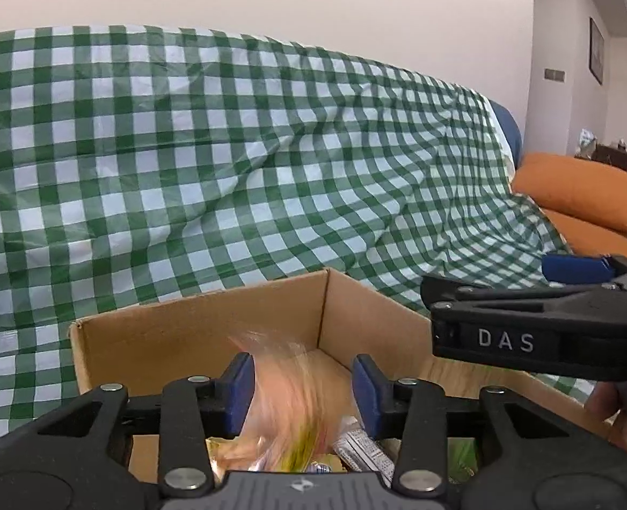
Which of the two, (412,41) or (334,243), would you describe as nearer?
(334,243)

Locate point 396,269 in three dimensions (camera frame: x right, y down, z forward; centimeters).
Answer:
(16.3, 2.8, 77.3)

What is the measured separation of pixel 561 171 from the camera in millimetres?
1152

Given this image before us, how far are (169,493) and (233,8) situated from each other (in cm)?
85.0

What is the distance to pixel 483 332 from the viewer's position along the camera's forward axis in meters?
0.136

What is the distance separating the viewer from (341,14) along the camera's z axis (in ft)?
2.842

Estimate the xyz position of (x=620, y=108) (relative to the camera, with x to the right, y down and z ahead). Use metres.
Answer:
(3.200, -1.546, 3.024)

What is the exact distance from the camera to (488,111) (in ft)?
3.967

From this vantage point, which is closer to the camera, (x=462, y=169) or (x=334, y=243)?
(x=334, y=243)

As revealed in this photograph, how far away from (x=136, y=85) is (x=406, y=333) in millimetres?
499

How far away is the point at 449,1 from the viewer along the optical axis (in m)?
1.135

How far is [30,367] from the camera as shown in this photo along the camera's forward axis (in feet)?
1.240

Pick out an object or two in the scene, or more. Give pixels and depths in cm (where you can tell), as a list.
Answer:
- green checked cloth (154, 149): 54.3 cm
- cardboard box (187, 331): 35.2 cm
- cracker bag (286, 407)
- orange cushion (578, 194): 107.2 cm

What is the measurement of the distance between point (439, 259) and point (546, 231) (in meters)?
0.447

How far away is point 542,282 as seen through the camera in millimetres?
801

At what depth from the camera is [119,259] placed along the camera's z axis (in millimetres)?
507

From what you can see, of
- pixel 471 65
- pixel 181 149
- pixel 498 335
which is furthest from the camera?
pixel 471 65

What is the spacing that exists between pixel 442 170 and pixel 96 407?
39.76 inches
